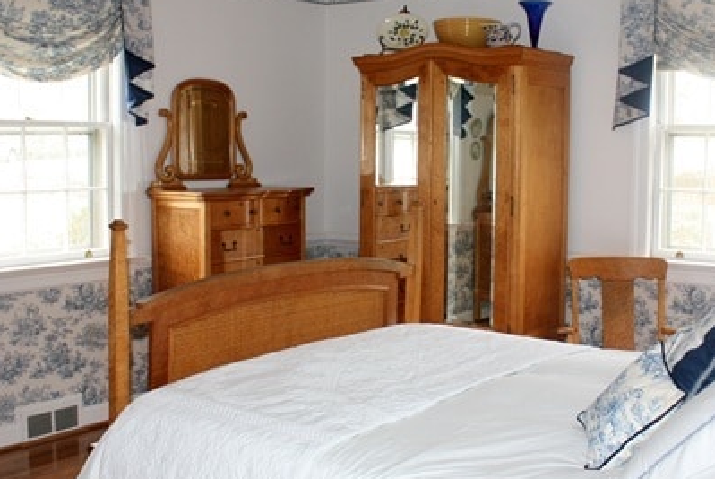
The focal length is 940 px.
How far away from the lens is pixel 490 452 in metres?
2.06

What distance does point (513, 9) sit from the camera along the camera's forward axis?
4.98 meters

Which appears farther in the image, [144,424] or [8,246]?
[8,246]

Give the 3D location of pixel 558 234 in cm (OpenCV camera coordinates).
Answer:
(102, -3, 477)

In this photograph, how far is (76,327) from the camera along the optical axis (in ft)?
15.0

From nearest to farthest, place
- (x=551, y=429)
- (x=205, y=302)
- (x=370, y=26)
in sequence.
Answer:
(x=551, y=429) < (x=205, y=302) < (x=370, y=26)

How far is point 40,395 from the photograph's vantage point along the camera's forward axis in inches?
176

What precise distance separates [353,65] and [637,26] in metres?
1.71

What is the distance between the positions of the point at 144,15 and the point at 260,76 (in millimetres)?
887

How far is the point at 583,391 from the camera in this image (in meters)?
2.55

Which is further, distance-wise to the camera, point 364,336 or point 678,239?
point 678,239

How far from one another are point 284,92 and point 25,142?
1.62 m

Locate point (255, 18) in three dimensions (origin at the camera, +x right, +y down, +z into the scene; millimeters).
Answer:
(-573, -1241, 5313)

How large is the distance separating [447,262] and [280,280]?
1716mm

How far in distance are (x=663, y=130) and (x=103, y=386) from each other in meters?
3.05

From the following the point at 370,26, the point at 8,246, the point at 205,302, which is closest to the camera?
the point at 205,302

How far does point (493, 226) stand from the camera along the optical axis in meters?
4.57

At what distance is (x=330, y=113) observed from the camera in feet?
19.1

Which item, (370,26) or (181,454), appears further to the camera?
(370,26)

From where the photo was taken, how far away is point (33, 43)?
14.0 ft

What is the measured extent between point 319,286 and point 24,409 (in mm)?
1859

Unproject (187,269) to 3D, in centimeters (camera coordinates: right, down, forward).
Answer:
(-83, 15, 466)

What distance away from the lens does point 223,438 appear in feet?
7.28
